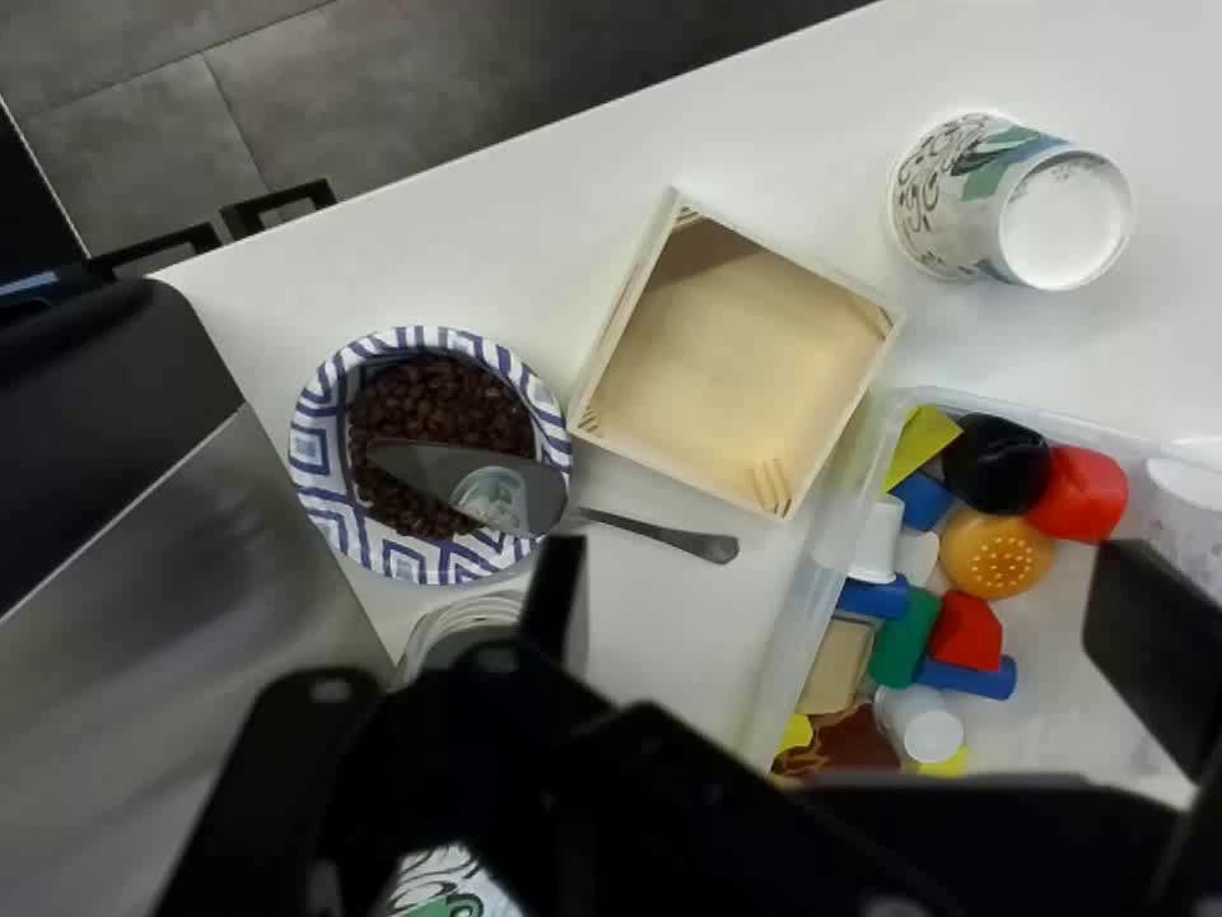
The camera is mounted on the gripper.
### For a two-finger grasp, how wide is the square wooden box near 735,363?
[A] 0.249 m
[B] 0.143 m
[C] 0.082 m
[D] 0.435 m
B

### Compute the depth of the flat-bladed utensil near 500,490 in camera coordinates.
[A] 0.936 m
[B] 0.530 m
B

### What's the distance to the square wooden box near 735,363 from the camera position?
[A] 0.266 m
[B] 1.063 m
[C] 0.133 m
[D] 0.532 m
D

